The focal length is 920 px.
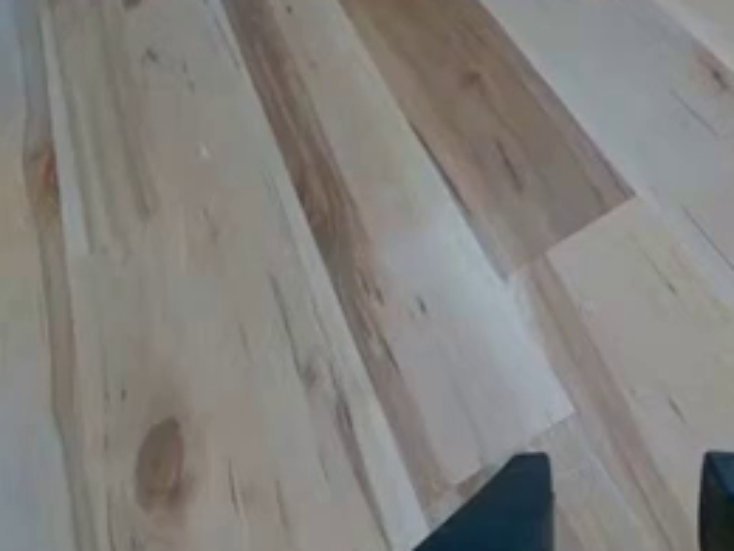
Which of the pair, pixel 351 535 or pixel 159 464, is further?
pixel 159 464

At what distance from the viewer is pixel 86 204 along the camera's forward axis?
1.235 feet

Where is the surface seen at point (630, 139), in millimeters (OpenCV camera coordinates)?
(75, -39, 257)

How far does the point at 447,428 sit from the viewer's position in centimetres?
23.0

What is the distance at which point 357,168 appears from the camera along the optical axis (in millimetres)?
309

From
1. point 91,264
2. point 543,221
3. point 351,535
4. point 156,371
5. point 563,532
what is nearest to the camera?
point 563,532

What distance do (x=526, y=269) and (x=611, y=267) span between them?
0.95 inches

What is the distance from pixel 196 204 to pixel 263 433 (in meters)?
0.110

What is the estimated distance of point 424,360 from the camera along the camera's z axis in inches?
9.73

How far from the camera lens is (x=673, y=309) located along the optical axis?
217mm

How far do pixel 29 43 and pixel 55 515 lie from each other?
0.283 meters

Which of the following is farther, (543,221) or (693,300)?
(543,221)

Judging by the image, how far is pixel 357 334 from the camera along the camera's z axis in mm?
265

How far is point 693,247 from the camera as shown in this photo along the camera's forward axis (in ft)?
0.737

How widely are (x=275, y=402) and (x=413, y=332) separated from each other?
44mm

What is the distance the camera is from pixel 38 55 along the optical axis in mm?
479

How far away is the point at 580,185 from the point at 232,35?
0.644 feet

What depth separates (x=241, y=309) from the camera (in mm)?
296

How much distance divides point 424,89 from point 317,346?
10.2 cm

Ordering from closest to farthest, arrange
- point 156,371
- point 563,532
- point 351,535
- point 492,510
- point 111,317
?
point 492,510 < point 563,532 < point 351,535 < point 156,371 < point 111,317

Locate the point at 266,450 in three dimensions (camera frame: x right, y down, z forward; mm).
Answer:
(-26, 48, 256)

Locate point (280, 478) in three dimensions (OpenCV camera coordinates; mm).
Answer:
(-22, 54, 248)

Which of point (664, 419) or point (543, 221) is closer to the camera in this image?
point (664, 419)
